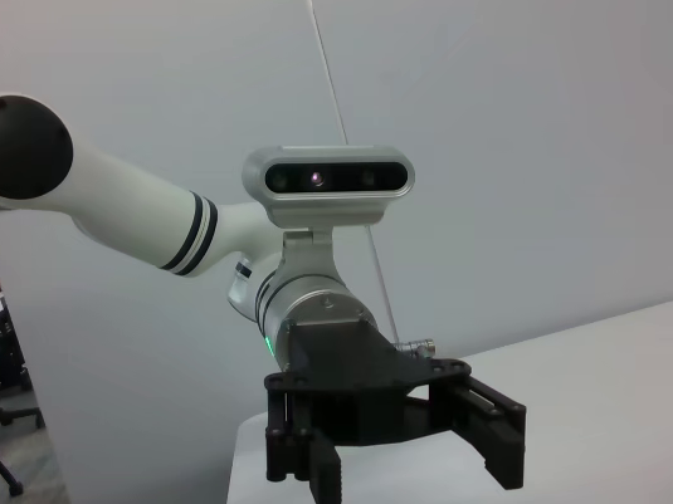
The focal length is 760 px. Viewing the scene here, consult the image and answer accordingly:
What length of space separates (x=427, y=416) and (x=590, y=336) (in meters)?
0.52

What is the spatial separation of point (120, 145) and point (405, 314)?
36.7 centimetres

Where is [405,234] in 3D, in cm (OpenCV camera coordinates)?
(7.8, -2.0, 86.0)

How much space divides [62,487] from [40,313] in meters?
2.35

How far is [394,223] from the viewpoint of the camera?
85.7cm

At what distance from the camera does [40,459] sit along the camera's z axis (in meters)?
3.30

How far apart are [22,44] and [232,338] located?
1.253 feet

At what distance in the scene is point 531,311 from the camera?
881 millimetres

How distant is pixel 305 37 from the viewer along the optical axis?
825mm

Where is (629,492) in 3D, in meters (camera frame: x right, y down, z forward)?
(0.186, 0.152, 0.492)

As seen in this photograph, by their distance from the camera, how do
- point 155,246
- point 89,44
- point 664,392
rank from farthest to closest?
point 89,44
point 664,392
point 155,246

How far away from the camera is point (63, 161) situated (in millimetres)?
460

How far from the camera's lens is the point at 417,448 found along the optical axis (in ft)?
2.10

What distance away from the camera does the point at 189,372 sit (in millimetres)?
846

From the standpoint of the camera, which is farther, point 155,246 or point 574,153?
point 574,153

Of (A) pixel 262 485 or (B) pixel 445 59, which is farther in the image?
(B) pixel 445 59

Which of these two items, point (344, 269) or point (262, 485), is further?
point (344, 269)

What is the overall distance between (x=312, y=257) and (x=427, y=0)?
1.535ft

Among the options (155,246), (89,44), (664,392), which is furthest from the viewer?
(89,44)

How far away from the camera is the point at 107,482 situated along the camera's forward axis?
85.1 centimetres

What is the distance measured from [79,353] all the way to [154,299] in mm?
100

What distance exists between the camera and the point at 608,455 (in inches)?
21.55

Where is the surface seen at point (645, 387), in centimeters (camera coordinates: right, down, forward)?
(25.8, 11.3, 64.7)
